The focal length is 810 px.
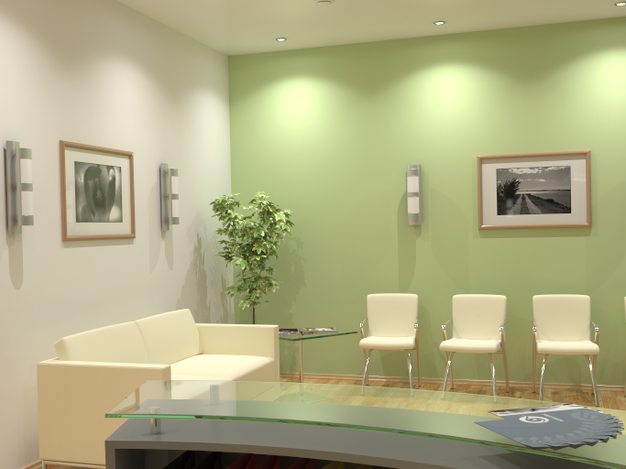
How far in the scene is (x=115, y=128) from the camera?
625 cm

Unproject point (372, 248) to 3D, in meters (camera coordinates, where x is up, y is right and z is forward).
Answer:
(-0.14, 0.59, 8.07)

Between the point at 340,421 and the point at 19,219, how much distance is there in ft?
12.4

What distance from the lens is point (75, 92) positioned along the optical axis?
18.8 feet

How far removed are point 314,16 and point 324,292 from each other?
2.74 metres

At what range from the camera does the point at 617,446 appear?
148 cm

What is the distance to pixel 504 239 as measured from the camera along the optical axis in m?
7.71

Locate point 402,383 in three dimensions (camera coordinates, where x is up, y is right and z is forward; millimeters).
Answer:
(-1450, 871, 7947)

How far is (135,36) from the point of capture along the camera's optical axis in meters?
6.59

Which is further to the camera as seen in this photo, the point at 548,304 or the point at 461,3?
the point at 548,304

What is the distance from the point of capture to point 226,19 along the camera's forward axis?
23.0 feet

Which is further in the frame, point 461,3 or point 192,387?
point 461,3

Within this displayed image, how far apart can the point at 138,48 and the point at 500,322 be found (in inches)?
157

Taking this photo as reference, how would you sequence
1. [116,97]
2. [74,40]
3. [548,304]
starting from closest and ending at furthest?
[74,40], [116,97], [548,304]

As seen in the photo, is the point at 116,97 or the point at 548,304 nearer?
the point at 116,97

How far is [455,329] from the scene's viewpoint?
7.59m

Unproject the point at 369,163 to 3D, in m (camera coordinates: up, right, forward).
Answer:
(0.70, 0.56, 8.07)

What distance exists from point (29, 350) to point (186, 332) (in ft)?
5.13

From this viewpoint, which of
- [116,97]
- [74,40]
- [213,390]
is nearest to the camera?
[213,390]

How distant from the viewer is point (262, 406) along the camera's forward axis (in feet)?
6.03

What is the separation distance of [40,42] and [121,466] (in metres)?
4.20

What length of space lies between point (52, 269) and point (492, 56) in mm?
4556

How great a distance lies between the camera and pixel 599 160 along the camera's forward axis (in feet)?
24.5
